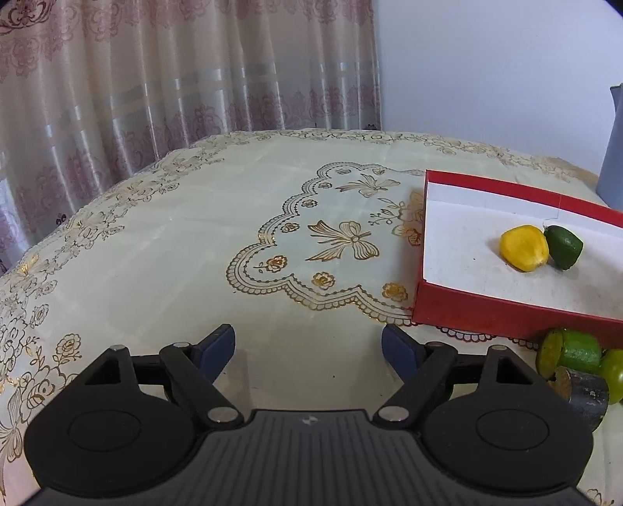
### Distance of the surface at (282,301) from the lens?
Maybe 20.2 centimeters.

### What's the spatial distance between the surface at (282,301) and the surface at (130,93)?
Close to 74.6 centimeters.

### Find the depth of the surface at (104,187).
It's 60.7 centimeters away.

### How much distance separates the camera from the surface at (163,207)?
Its depth is about 35.2 centimeters.

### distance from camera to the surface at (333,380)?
The depth is 14.9 centimeters.

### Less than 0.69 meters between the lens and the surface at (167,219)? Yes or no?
yes

